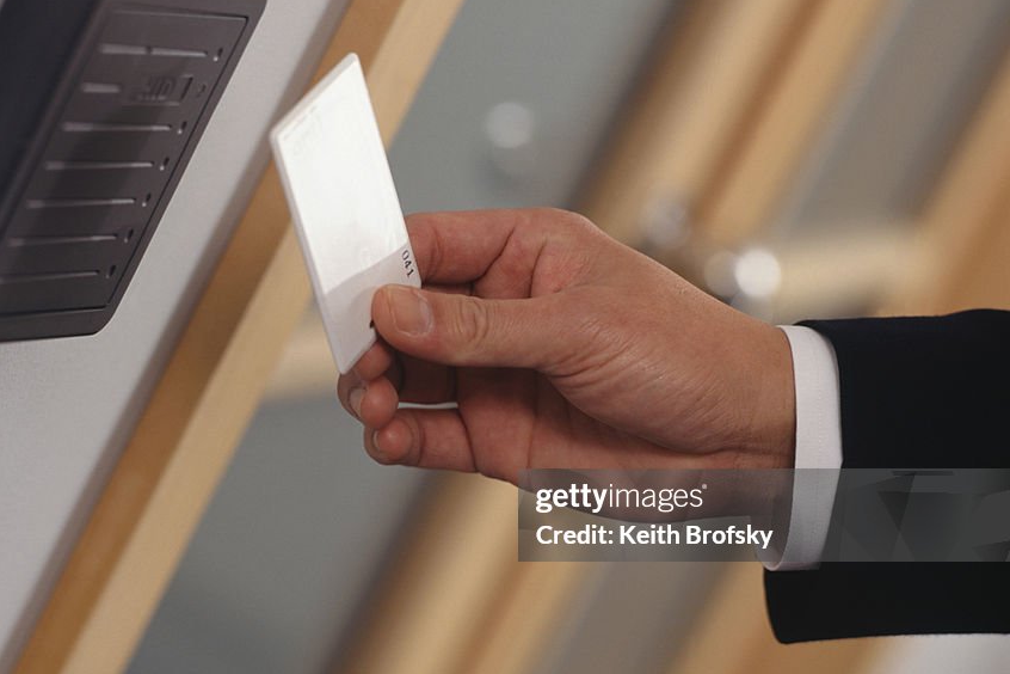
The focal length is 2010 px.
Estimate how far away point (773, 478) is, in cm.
79.0
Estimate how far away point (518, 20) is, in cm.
88.3
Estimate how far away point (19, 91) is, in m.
0.564
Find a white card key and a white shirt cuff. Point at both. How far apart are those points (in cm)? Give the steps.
White card key: pixel (344, 207), depth ≈ 62.5 cm
White shirt cuff: pixel (811, 452), depth ≈ 77.9 cm
Gap in the image plane ≈ 19.7 cm
Depth gap = 77.9 - 62.5 = 15.4 cm
Distance = √(gap in the image plane² + depth gap²) = √(19.7² + 15.4²) = 25.0 cm
